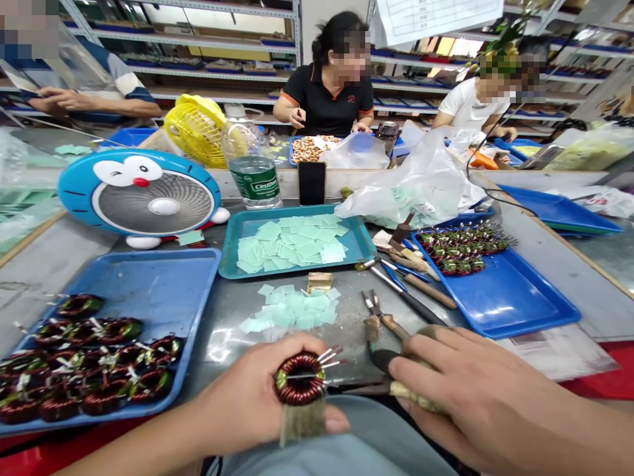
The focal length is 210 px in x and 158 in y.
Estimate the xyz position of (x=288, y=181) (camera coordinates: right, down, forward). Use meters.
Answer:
(-0.077, -0.211, 0.600)

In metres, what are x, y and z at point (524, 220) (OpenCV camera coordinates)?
(0.530, -0.060, 0.482)

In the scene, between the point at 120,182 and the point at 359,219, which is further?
the point at 359,219

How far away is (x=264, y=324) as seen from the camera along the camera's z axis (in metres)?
0.399

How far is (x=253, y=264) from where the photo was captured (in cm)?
48.1

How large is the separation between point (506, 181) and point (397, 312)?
70.8 centimetres

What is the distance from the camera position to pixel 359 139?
1.833ft

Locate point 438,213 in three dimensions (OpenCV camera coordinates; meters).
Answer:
(0.291, -0.078, 0.473)

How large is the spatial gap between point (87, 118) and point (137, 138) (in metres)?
0.357

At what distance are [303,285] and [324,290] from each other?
4.8 centimetres

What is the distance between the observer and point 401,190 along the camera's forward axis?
1.810 feet

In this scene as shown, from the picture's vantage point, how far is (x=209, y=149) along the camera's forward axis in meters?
0.614

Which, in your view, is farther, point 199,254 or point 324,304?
point 199,254

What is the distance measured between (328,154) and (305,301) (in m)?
0.544

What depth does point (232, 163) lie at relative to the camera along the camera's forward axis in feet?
1.534

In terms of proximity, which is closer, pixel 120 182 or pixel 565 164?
pixel 120 182

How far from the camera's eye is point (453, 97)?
963 mm

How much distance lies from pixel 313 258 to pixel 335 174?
32.5 centimetres

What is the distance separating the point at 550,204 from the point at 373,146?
0.752m

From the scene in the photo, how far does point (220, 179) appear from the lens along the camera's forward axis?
0.608 meters

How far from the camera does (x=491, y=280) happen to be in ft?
1.532
